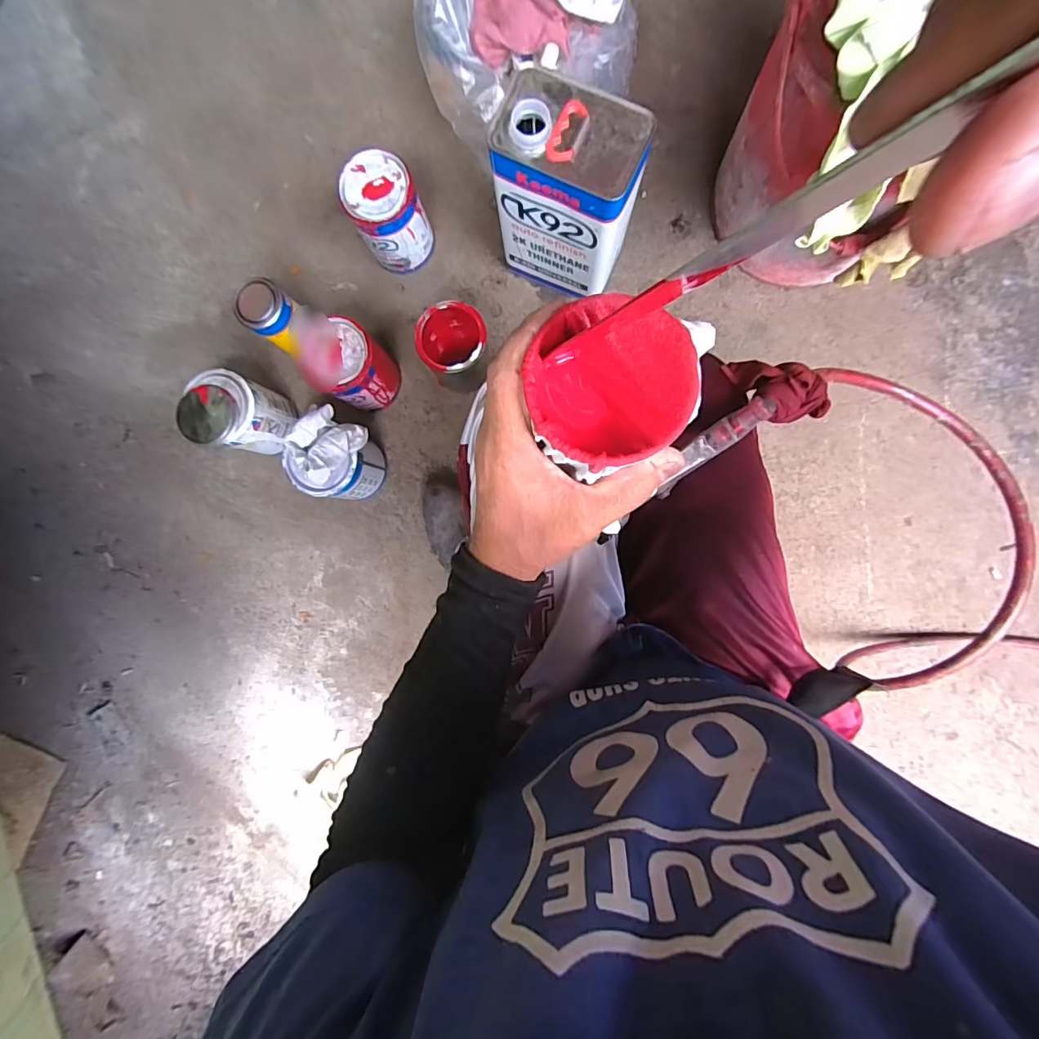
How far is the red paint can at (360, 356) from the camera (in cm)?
70.4
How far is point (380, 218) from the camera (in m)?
0.657
